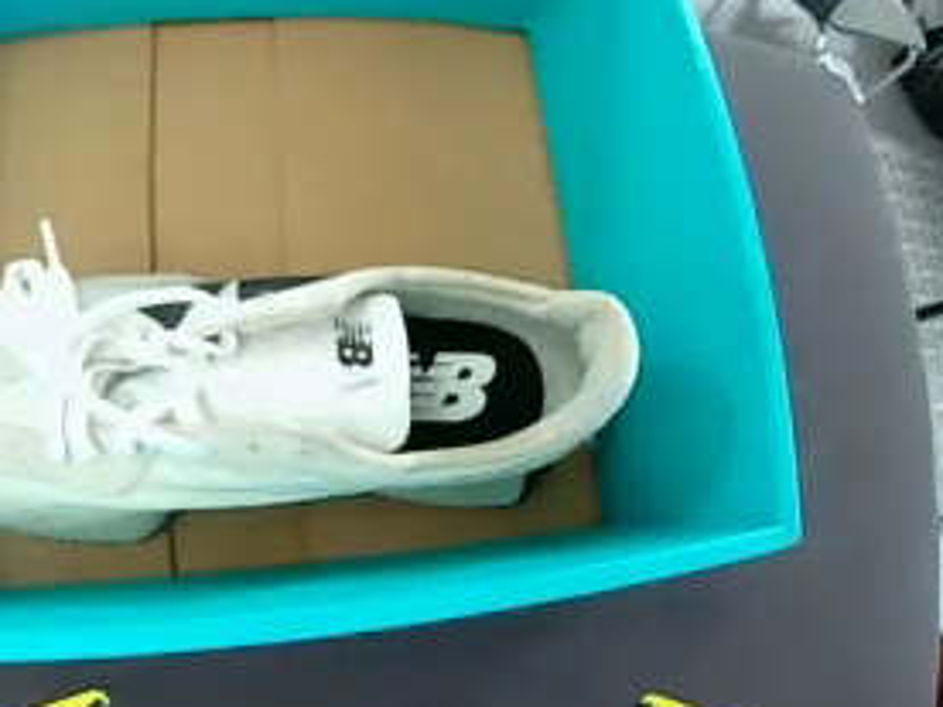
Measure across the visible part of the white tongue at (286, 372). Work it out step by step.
Real size: about 6.5 cm
Edges: (206, 372), (408, 372)
Apparent size = 408 - 206 = 202 px
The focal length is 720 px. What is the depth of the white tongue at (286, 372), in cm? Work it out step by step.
Depth = focal length * real size / apparent size = 720 * 6.5 / 202 = 23.2 cm
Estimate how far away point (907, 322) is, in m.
0.43
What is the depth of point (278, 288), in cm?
25.4
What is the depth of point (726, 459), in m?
0.26
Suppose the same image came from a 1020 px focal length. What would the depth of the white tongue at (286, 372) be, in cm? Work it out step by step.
Depth = focal length * real size / apparent size = 1020 * 6.5 / 202 = 32.8 cm
